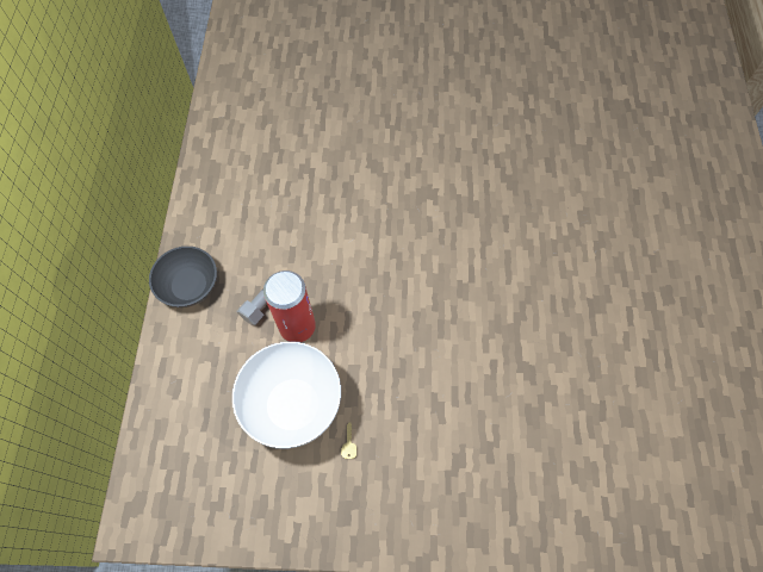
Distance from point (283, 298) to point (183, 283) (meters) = 0.232
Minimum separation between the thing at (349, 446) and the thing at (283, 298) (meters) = 0.133
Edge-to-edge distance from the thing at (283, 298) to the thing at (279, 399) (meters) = 0.019
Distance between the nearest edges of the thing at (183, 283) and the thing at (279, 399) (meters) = 0.129
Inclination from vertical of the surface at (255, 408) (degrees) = 42
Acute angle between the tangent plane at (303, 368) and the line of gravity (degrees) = 42
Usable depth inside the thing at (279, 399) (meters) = 0.059
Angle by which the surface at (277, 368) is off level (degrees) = 50
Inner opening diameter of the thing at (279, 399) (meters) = 0.135
